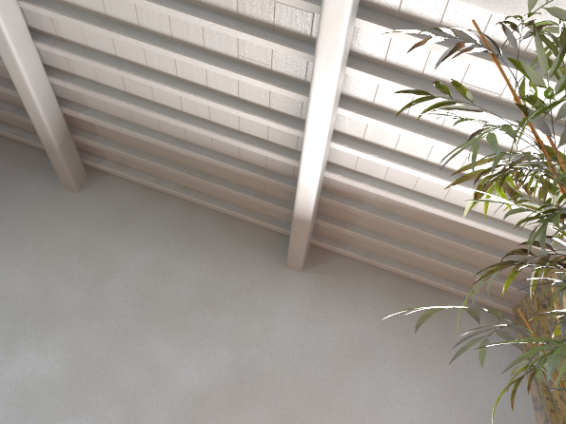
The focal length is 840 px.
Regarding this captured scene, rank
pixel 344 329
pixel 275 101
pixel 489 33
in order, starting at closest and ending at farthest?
pixel 489 33, pixel 275 101, pixel 344 329

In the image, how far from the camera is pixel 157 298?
6809 millimetres

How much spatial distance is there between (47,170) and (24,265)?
0.86 m

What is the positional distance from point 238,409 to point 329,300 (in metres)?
1.13

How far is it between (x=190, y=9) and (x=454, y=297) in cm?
355

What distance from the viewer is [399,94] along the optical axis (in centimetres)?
459

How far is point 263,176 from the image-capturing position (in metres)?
6.02

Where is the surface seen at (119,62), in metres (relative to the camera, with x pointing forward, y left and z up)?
(5.35, 1.04, 0.95)

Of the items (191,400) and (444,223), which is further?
(191,400)

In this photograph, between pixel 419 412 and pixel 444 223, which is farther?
pixel 419 412

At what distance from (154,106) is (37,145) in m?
1.76

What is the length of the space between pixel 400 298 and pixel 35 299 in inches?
116

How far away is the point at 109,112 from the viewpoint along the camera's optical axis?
612 centimetres

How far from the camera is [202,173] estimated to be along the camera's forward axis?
6476mm

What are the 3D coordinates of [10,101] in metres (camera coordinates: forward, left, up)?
(6.58, 2.12, 0.86)

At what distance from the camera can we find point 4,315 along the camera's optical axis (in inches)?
264

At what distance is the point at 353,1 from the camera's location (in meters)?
3.62

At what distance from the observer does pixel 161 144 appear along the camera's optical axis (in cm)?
612

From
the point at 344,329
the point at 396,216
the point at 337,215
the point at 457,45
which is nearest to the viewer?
the point at 457,45

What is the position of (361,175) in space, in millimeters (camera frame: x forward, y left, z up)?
(5583, -524, 243)

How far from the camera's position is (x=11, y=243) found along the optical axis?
694 centimetres

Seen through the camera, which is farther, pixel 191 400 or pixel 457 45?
pixel 191 400

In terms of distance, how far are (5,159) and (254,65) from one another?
3.28 m
